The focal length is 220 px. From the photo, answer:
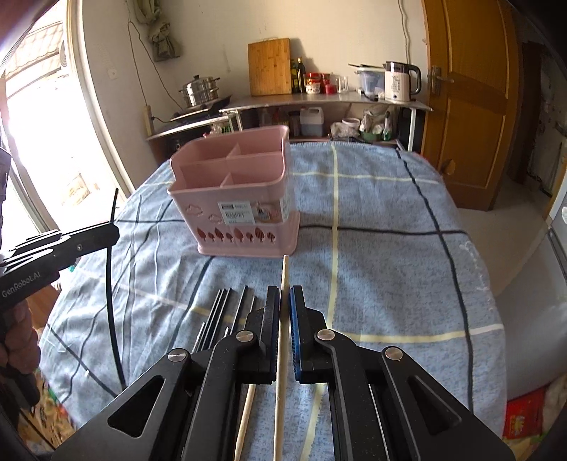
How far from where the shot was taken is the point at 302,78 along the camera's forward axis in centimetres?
121.0

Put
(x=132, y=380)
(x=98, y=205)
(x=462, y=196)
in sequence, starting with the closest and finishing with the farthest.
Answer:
1. (x=132, y=380)
2. (x=462, y=196)
3. (x=98, y=205)

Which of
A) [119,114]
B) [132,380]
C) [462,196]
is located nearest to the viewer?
[132,380]

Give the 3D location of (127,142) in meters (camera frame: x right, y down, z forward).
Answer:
(-1.066, -0.656, 1.114)

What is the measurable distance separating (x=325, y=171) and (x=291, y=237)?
208mm

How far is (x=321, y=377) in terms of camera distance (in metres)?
0.065

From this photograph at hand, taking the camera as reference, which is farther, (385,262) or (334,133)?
(334,133)

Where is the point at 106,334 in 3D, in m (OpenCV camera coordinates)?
(-0.257, 0.142, 0.217)

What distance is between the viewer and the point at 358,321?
20.6cm

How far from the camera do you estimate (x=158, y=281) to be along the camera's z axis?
0.918 ft

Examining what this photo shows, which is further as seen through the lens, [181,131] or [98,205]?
[98,205]

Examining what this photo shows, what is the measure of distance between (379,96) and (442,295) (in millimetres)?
1197

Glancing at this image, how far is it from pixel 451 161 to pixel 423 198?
4.073 feet

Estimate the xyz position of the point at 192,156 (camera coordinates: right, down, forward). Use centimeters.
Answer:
(-12.9, -11.9, 28.3)

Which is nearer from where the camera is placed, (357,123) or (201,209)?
(201,209)

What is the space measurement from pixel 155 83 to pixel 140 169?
2.327ft

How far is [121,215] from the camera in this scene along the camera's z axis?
17.30 inches

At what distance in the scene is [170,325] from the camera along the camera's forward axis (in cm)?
22.9

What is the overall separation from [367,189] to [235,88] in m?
1.562

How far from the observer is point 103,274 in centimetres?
30.7

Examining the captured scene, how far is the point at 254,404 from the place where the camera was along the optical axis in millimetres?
159

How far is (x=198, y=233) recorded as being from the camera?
289 millimetres

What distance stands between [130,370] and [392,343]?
304mm
